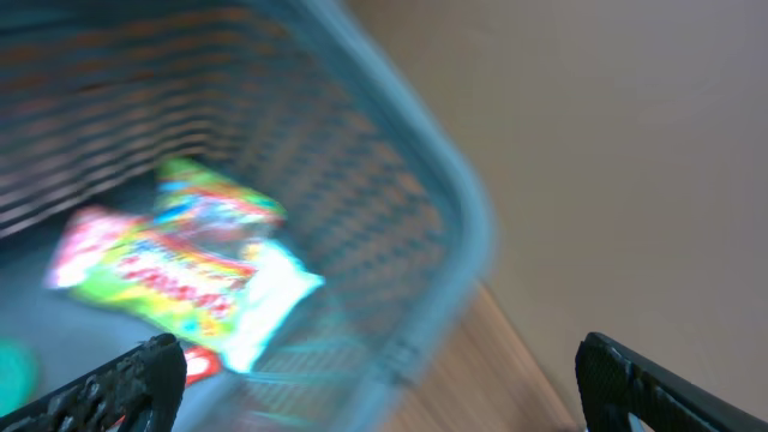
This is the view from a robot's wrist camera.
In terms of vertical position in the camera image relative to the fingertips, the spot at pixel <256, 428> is further down.
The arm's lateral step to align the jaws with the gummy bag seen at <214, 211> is 18.4 cm left.
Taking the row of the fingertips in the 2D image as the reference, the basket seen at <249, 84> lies above it.
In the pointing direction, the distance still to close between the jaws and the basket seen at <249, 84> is 31.7 cm.
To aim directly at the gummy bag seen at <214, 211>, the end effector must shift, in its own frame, down.
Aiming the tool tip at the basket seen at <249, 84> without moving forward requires 13.0 cm left and 2.3 cm up.
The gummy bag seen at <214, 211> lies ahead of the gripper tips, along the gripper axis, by 30.8 cm.
